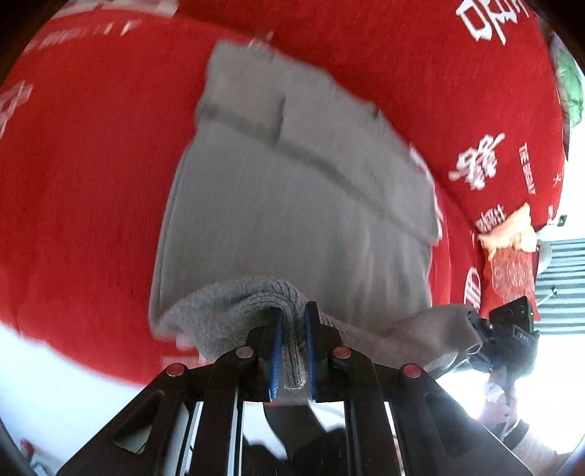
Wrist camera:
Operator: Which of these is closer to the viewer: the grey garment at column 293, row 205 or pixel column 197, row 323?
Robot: pixel column 197, row 323
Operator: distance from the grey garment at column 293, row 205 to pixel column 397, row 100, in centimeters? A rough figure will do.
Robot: 35
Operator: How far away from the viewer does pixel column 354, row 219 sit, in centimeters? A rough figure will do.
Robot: 29
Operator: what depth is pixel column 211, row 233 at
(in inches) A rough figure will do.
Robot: 7
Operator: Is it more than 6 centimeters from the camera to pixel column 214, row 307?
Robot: Yep.
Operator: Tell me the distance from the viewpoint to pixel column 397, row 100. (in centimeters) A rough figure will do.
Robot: 35
